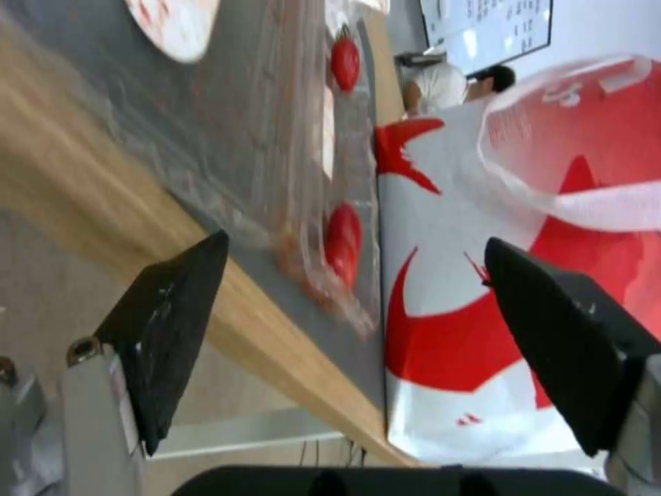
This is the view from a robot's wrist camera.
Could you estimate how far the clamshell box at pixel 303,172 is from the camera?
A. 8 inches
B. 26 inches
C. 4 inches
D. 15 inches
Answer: A. 8 inches
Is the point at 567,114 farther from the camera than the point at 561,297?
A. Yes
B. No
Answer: A. Yes
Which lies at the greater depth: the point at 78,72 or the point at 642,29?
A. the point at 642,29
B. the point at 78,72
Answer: A. the point at 642,29
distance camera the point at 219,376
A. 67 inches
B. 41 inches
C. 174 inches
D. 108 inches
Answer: B. 41 inches
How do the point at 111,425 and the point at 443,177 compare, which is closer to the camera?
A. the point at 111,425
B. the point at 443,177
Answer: A. the point at 111,425
